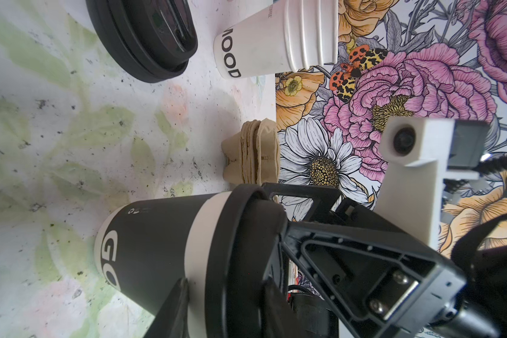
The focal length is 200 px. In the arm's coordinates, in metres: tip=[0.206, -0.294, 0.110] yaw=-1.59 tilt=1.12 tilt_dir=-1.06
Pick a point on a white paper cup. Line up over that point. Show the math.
White paper cup: pixel (285, 39)
Going straight down, the gripper lands at: (102, 252)
Gap right in the image ≈ 0.167 m
Gap up in the image ≈ 0.206 m
Image right, in the arm's axes = (cos(yaw), sin(yaw)) = (cos(-1.59), sin(-1.59)) = (-0.019, -1.000)
Image up, in the arm's axes = (-sin(yaw), cos(yaw)) = (1.000, -0.019)
Move = gap right × image right + gap up × image up = 0.167 × (-0.019, -1.000) + 0.206 × (1.000, -0.019) = (0.203, -0.171) m
Goal = tip + move = (0.206, -0.294) + (0.203, -0.171) = (0.409, -0.465) m
Distance to move = √(0.203² + (-0.171)²) = 0.265 m
Already lined up (within 0.02 m)? 0.265 ≥ 0.02, so no
